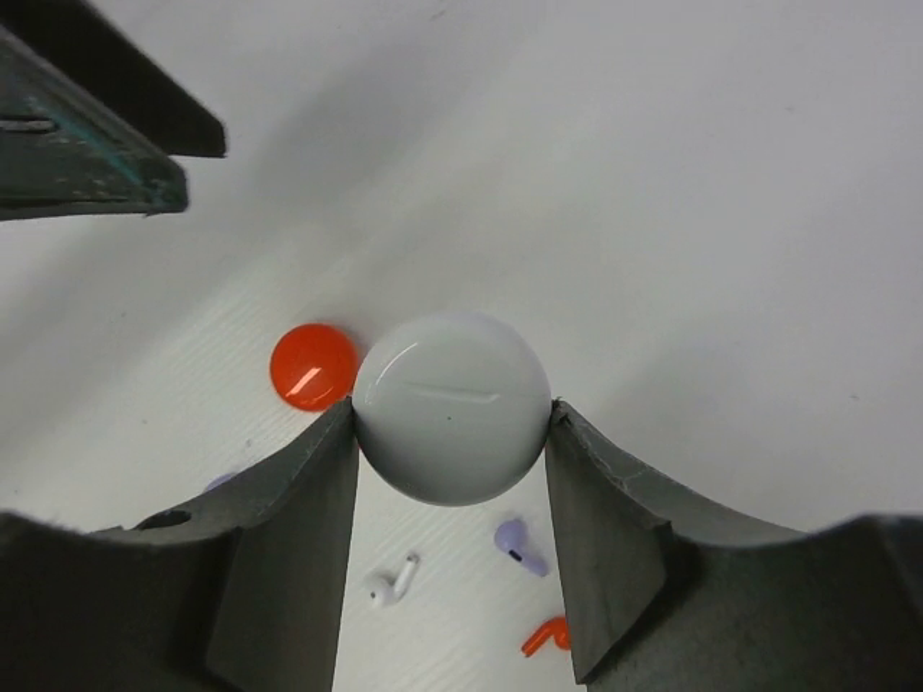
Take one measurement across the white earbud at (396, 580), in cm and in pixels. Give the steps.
Physical size ≈ 2.9 cm
Edges: (369, 596), (416, 570)
Size in the image = √((416 - 369)² + (596 - 570)²) = 54 px
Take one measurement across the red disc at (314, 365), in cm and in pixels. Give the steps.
Physical size ≈ 4.7 cm
Edges: (277, 390), (350, 341)
Size in the image = √((350 - 277)² + (390 - 341)²) = 88 px
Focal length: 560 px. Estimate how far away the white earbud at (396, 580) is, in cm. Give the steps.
Depth = focal length · physical size / size in the image = 560 · 2.9 / 54 = 30.1 cm
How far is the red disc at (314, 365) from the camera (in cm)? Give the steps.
Depth = focal length · physical size / size in the image = 560 · 4.7 / 88 = 29.9 cm
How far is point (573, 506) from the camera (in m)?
0.10
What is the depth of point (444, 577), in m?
0.30
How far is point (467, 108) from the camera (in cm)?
33.3
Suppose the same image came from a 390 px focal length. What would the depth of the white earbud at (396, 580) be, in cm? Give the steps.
Depth = focal length · physical size / size in the image = 390 · 2.9 / 54 = 20.9 cm
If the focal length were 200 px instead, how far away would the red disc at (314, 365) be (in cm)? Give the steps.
Depth = focal length · physical size / size in the image = 200 · 4.7 / 88 = 10.7 cm
